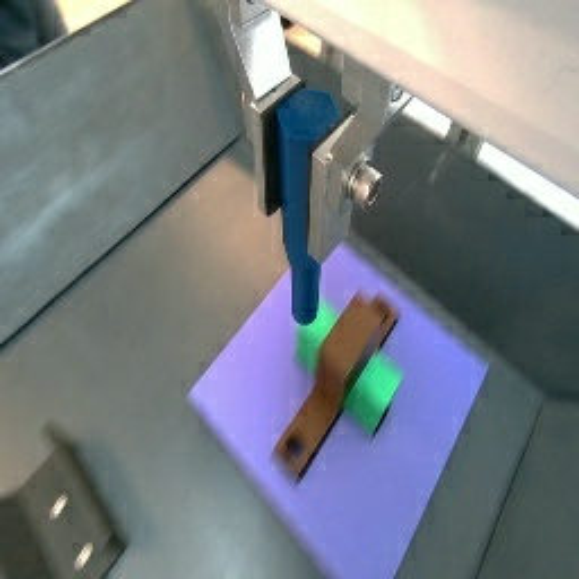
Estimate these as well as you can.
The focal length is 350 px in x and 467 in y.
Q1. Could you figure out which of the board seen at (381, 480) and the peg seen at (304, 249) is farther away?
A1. The board lies farther out.

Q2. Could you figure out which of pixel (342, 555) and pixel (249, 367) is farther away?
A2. Pixel (249, 367) lies farther out.

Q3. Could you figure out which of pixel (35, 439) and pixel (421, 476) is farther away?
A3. Pixel (35, 439) lies farther out.

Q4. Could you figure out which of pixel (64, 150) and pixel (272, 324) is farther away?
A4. Pixel (64, 150) lies farther out.

